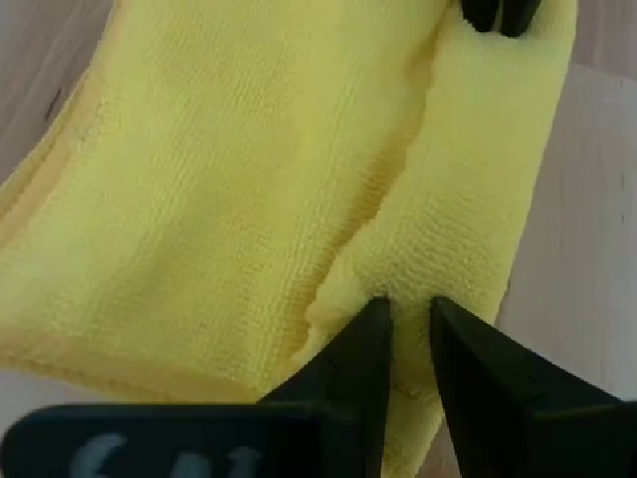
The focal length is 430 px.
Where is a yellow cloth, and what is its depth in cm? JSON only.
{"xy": [278, 171], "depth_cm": 12.0}
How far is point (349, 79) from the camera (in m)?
0.127
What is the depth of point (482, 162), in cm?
11.7
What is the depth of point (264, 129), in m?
0.124
